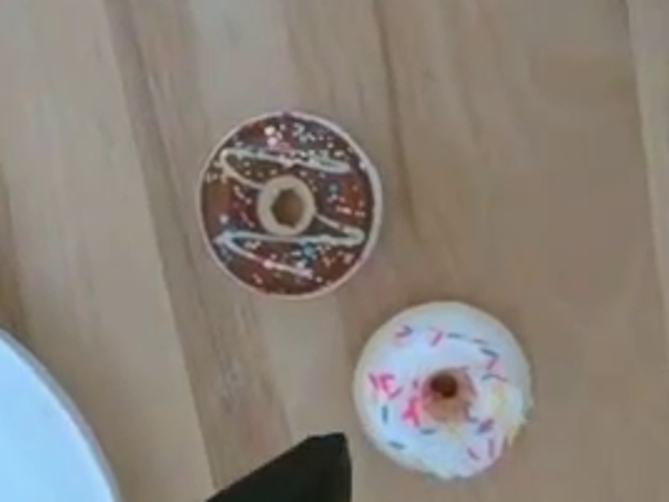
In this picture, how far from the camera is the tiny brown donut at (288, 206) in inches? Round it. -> 8 inches
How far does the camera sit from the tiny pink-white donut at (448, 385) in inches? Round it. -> 9 inches
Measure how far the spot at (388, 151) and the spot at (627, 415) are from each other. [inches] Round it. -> 4 inches
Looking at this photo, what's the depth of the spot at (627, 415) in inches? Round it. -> 9 inches
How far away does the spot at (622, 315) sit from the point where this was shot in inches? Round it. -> 9 inches
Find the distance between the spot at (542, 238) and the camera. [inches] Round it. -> 9 inches
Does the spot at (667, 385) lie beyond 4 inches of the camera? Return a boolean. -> True
